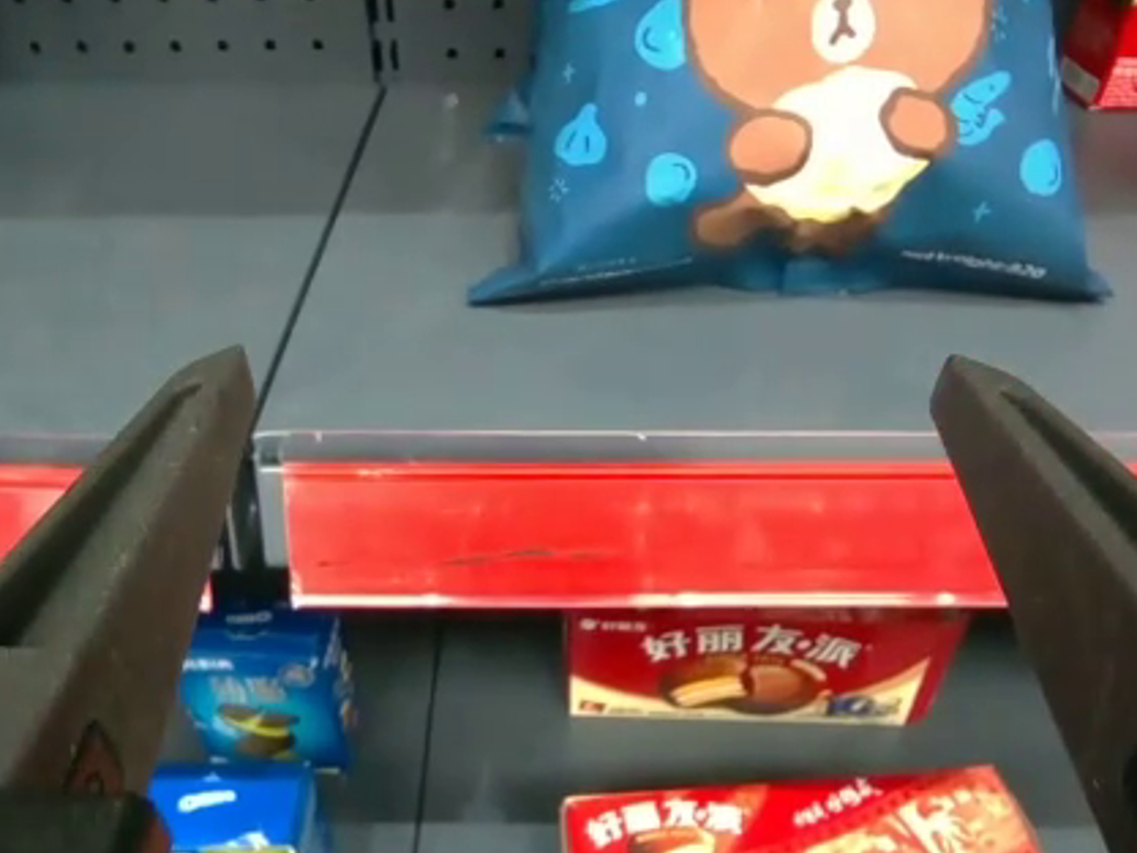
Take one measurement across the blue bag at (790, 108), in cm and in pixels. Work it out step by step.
Actual size: about 16.2 cm
Edge pixels: (532, 110), (1061, 107)
Apparent size = sqrt((1061 - 532)^2 + (110 - 107)^2) = 529 px
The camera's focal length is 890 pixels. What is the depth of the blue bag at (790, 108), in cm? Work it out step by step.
Distance = focal length * actual size / apparent size = 890 * 16.2 / 529 = 27.3 cm
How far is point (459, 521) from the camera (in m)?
0.246
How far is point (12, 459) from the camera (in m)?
0.248
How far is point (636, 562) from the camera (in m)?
0.248
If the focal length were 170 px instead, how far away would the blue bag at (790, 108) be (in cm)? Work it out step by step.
Distance = focal length * actual size / apparent size = 170 * 16.2 / 529 = 5.2 cm
